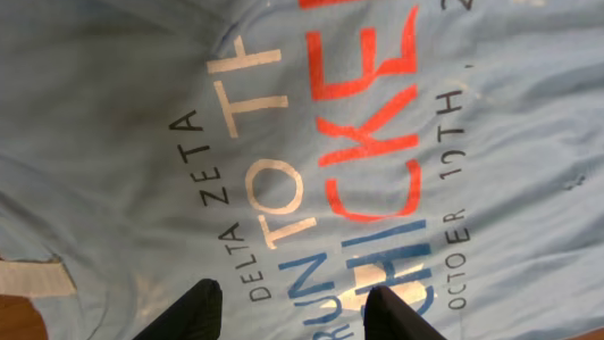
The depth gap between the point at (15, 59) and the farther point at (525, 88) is 4.5 centimetres.
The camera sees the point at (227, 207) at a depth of 20.6 centimetres.
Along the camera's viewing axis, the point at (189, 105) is 17.2 centimetres out.
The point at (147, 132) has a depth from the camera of 17.5 centimetres.
